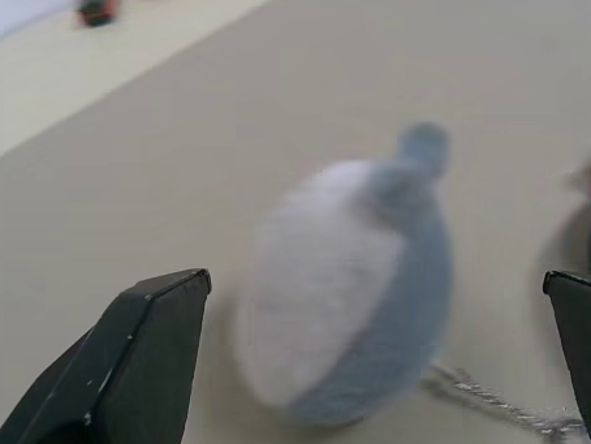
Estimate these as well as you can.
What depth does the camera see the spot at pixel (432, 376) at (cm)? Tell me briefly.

From the lens, the spot at pixel (432, 376) is about 16.6 cm away.

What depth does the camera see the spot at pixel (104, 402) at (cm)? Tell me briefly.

From the lens, the spot at pixel (104, 402) is about 6.2 cm away.

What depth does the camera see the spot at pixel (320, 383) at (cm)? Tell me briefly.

From the lens, the spot at pixel (320, 383) is about 16.8 cm away.

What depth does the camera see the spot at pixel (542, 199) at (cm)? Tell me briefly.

From the lens, the spot at pixel (542, 199) is about 20.6 cm away.

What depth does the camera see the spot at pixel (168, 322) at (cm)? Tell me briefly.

From the lens, the spot at pixel (168, 322) is about 8.1 cm away.

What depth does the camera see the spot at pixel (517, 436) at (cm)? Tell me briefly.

From the lens, the spot at pixel (517, 436) is about 14.7 cm away.

